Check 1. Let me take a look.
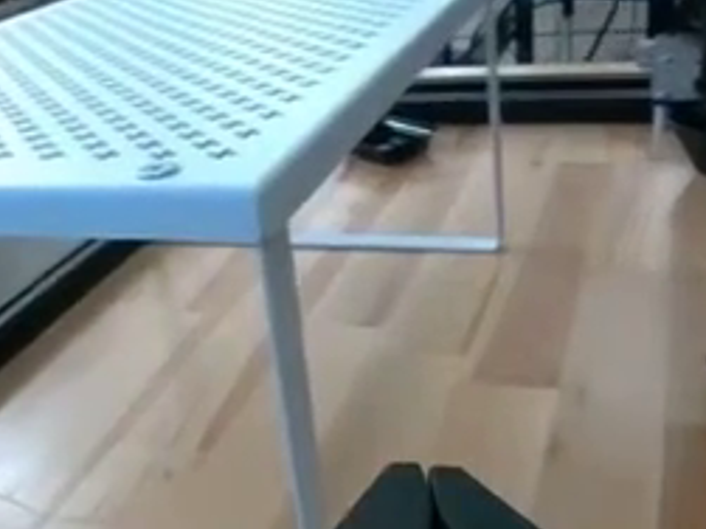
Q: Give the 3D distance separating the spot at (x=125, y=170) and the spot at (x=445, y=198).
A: 407 mm
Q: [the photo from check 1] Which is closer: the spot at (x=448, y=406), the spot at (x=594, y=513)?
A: The spot at (x=594, y=513)
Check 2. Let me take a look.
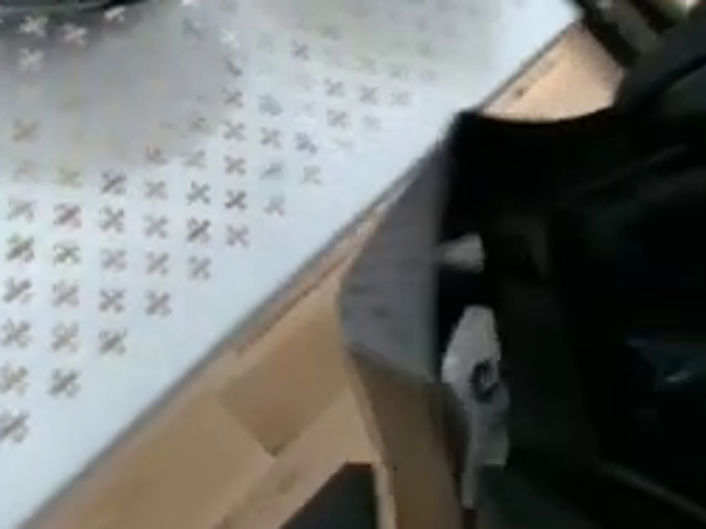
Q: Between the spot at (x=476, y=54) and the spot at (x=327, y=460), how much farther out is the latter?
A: 79 mm
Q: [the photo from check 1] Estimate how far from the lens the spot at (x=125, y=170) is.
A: 213 mm
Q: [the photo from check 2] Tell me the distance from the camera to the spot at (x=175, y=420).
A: 375 mm
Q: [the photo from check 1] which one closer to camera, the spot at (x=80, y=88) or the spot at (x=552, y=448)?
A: The spot at (x=80, y=88)
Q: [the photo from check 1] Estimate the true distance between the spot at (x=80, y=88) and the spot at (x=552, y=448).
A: 213 mm
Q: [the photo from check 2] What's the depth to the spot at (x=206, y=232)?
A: 242 mm
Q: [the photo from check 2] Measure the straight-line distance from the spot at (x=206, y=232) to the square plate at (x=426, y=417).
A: 150 mm
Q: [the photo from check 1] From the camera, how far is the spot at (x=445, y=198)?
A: 603 mm
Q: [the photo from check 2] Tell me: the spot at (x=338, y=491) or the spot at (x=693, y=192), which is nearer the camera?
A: The spot at (x=338, y=491)
